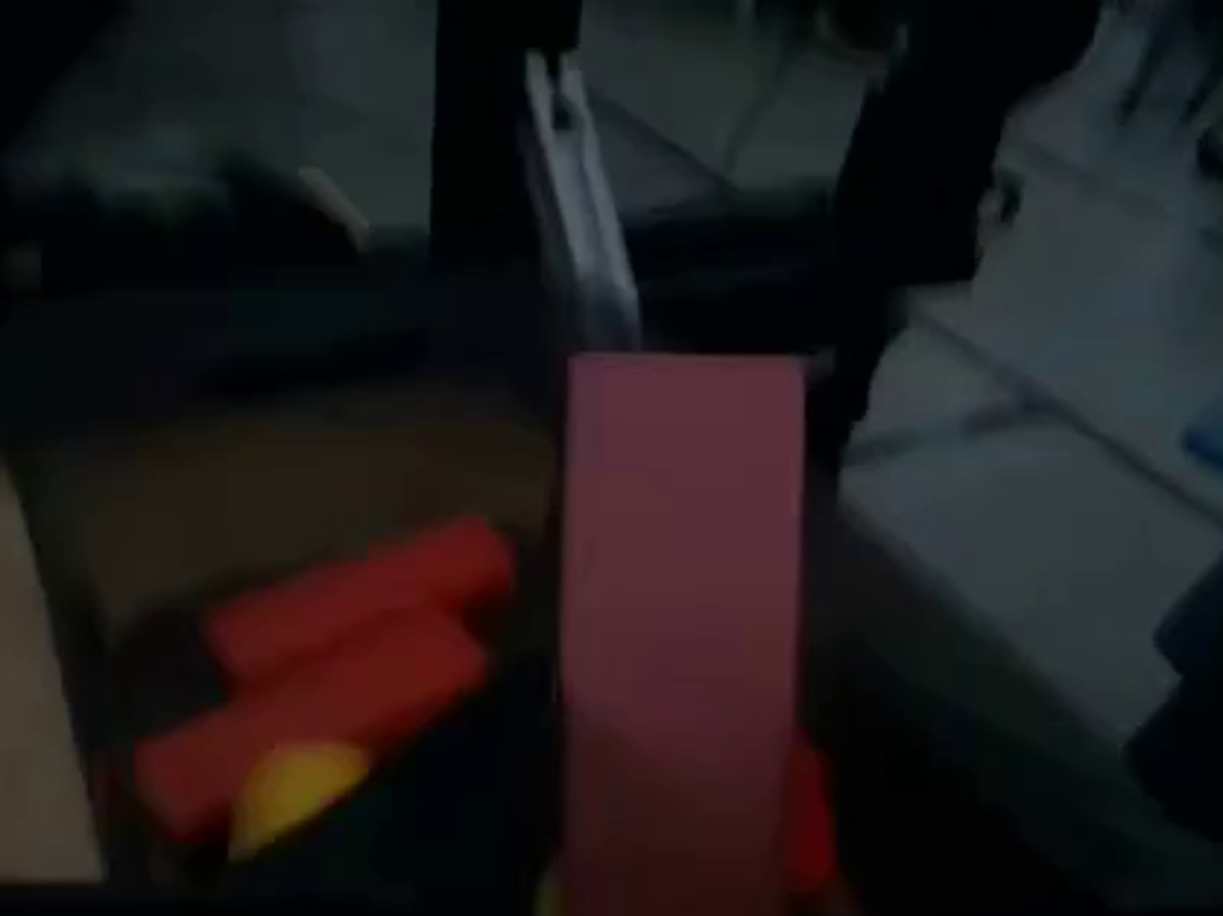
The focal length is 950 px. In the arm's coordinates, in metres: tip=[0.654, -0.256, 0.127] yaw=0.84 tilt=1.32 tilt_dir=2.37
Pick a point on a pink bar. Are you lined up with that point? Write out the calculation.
Pink bar: at (686, 674)
Where the gripper would land if lowered vertically: (696, 701)
Error right in the picture ≈ -0.005 m
Error up in the picture ≈ -0.012 m (as if seen from straight overhead; perspective puts the point's pixel above the landing spot)
Picture right, in the arm's axes = (cos(yaw), sin(yaw)) = (cos(0.84), sin(0.84)) = (0.667, 0.745)
Picture up, in the arm's axes = (-sin(yaw), cos(yaw)) = (-0.745, 0.667)
Move = error right * picture right + error up * picture up = -0.005 * (0.667, 0.745) + (-0.012) * (-0.745, 0.667) = (0.006, -0.012) m
Target = tip + move = (0.654, -0.256) + (0.006, -0.012) = (0.660, -0.268) m
Length of the move = sqrt(0.006^2 + (-0.012)^2) = 0.013 m
Lined up (within 0.02 m)? 0.013 < 0.02, so yes
